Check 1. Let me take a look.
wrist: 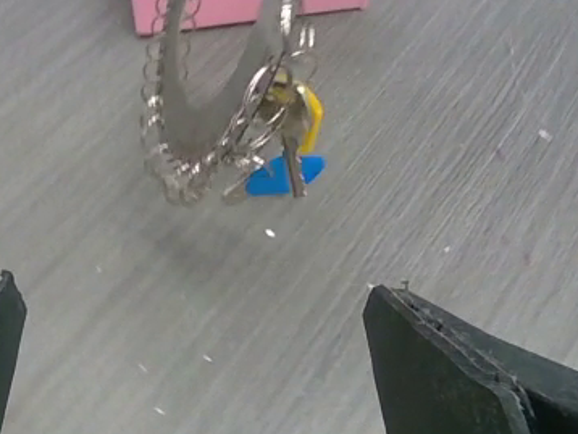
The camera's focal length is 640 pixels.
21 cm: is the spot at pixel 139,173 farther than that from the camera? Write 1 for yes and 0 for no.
1
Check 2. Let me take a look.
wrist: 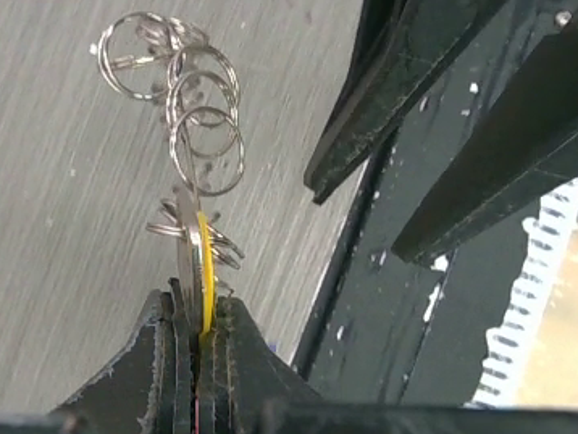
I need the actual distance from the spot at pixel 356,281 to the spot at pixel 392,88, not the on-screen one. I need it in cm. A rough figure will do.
29
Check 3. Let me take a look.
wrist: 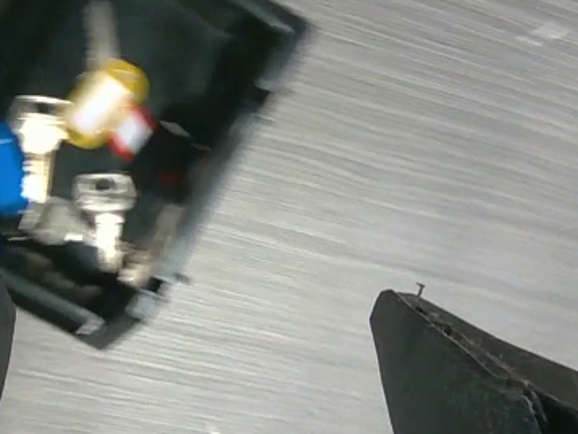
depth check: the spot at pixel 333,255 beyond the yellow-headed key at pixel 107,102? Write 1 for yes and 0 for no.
1
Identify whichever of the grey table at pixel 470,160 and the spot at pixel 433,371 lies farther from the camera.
grey table at pixel 470,160
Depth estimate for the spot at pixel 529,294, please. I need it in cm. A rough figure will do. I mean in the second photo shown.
42
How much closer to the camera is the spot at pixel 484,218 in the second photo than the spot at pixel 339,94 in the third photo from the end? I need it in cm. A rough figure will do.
28
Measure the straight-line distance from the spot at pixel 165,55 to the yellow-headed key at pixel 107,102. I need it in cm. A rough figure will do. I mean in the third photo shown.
4
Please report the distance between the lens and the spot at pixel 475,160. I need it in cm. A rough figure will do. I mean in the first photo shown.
39
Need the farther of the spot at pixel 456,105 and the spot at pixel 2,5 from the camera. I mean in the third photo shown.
spot at pixel 456,105
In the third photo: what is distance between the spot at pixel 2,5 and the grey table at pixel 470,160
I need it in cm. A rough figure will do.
26
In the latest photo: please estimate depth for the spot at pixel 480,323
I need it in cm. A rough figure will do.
39
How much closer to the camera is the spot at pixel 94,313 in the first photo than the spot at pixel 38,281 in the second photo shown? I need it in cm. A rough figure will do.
6
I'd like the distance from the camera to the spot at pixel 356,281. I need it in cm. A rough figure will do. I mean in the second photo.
41
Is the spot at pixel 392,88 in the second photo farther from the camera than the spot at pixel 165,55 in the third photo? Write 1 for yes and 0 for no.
0
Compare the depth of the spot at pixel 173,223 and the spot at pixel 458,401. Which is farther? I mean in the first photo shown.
spot at pixel 173,223
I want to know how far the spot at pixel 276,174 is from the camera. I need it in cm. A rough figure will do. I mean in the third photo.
34
